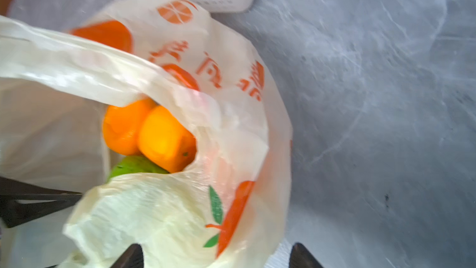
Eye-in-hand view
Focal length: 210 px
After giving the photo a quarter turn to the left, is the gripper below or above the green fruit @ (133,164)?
above
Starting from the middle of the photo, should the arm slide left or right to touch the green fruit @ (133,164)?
left
